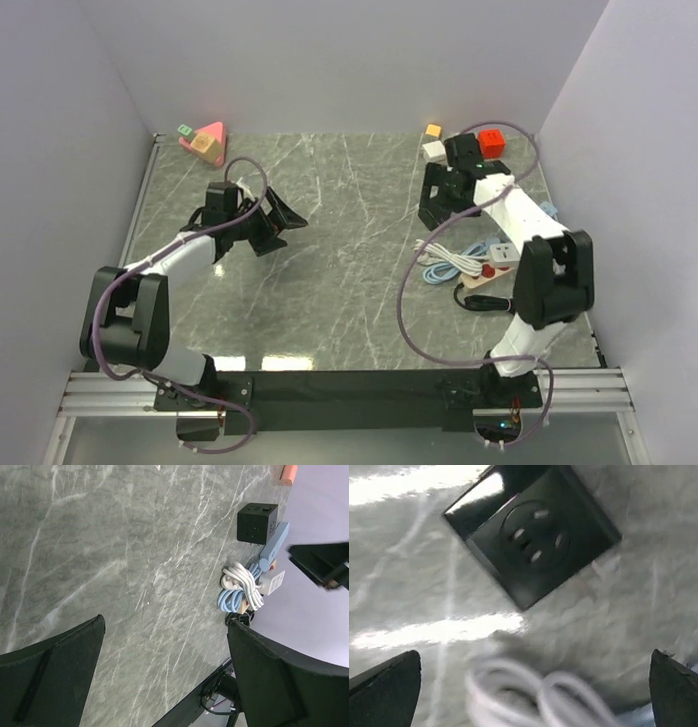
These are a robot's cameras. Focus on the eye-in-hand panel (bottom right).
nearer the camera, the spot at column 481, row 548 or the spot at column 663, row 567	the spot at column 481, row 548
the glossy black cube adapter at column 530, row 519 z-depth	17.5 centimeters
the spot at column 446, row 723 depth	28.6 centimeters
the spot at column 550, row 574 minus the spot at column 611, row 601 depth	-5.6 centimeters
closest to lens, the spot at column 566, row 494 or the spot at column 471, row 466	the spot at column 566, row 494
